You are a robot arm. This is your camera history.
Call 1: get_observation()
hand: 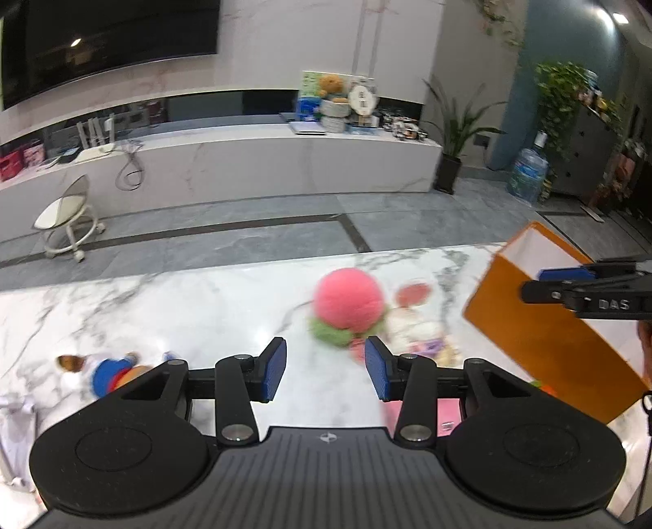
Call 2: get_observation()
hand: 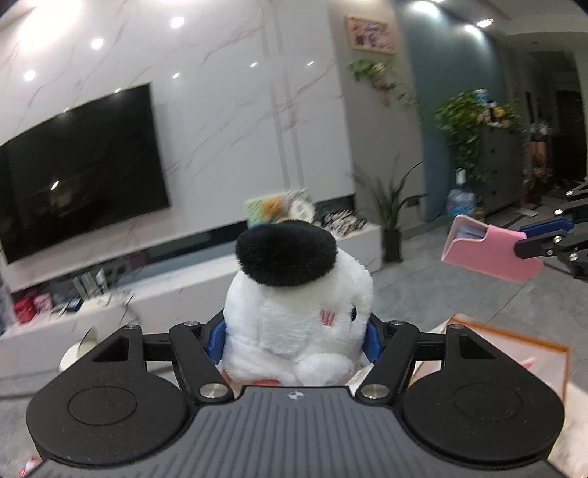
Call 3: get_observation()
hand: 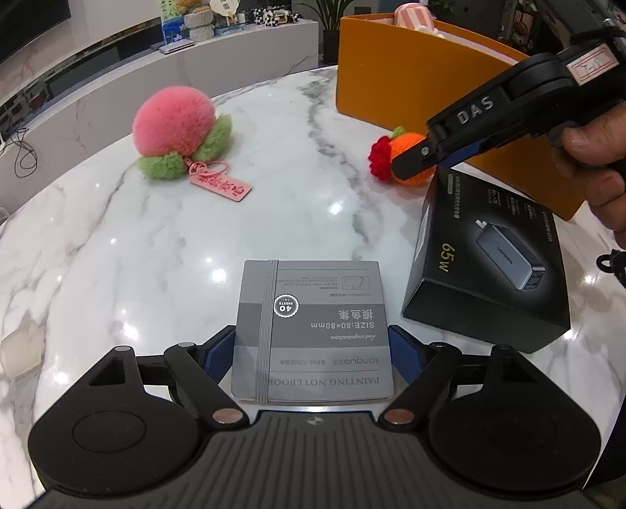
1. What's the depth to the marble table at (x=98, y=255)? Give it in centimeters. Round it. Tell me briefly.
Close to 20cm.
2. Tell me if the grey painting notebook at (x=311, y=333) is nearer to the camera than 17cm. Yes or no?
yes
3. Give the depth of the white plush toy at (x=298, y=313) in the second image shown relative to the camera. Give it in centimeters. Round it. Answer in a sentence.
The depth is 10cm.
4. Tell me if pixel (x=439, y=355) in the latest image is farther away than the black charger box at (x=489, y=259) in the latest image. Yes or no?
no
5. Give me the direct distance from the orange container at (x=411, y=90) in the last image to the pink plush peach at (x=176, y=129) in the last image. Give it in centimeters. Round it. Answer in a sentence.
I get 22cm.
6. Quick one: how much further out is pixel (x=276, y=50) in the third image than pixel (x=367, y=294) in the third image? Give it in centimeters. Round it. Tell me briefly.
107cm.
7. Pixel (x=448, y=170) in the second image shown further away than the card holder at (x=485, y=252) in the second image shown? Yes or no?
yes
